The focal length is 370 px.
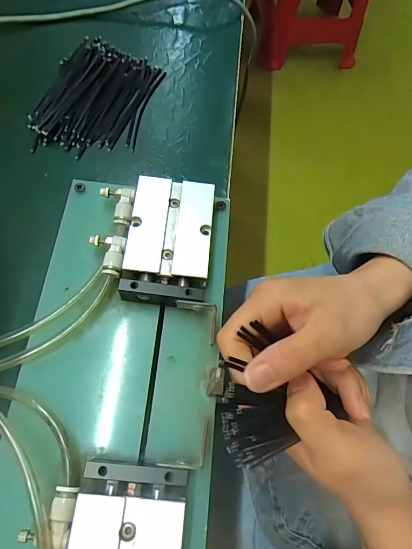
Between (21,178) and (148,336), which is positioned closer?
(148,336)

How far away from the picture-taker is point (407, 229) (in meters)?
0.269

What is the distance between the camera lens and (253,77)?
53.22 inches

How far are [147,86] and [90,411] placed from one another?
27.7 cm

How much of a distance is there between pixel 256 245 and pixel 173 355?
37.62 inches

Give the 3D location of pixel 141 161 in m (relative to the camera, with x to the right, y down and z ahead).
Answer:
(-0.053, -0.093, 0.300)

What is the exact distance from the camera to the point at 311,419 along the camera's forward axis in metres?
0.190

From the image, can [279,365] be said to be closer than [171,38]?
Yes

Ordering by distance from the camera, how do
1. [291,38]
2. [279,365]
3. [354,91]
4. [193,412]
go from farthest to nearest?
[354,91], [291,38], [193,412], [279,365]

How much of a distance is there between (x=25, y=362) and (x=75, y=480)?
73mm

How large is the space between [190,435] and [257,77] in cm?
143.3

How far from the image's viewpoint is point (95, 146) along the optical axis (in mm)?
306

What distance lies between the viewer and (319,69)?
1.525m

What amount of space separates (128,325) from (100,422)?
2.35 inches

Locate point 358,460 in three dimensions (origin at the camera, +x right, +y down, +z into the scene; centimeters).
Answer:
(7.7, 9.4, 18.5)

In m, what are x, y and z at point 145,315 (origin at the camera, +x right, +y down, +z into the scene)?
(-0.040, 0.027, 0.239)

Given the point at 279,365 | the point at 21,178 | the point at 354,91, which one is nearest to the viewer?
the point at 279,365

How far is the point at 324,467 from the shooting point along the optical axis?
192mm

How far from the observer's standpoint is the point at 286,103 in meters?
1.459

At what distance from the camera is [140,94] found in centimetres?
32.8

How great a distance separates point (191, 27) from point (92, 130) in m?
0.168

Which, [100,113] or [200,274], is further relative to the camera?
[100,113]

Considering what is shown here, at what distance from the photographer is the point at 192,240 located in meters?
0.243
